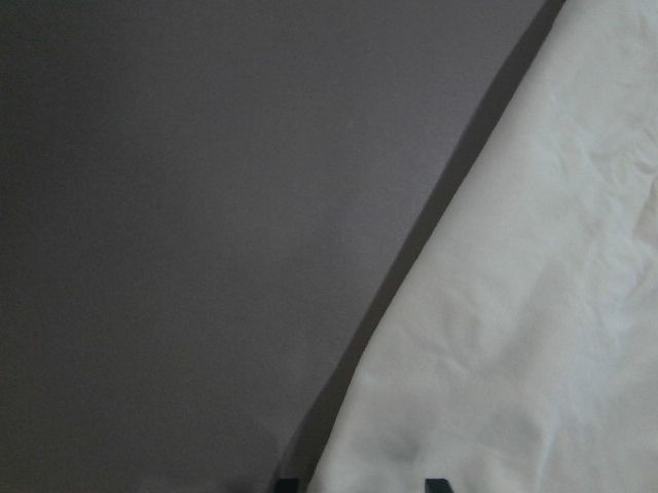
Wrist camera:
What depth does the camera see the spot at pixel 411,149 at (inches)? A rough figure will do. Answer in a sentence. The distance between the lens and the spot at pixel 411,149 is 8 inches.
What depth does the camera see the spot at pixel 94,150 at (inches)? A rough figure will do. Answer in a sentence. The distance between the lens and the spot at pixel 94,150 is 6 inches.
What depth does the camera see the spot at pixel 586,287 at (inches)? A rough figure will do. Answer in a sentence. The distance between the lens and the spot at pixel 586,287 is 8 inches.
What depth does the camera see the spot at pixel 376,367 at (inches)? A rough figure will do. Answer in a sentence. The distance between the lens and the spot at pixel 376,367 is 7 inches.
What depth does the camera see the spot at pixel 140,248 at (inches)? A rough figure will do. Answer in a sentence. The distance between the lens and the spot at pixel 140,248 is 6 inches.
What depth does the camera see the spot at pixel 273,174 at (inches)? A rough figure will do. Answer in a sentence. The distance between the lens and the spot at pixel 273,174 is 7 inches.
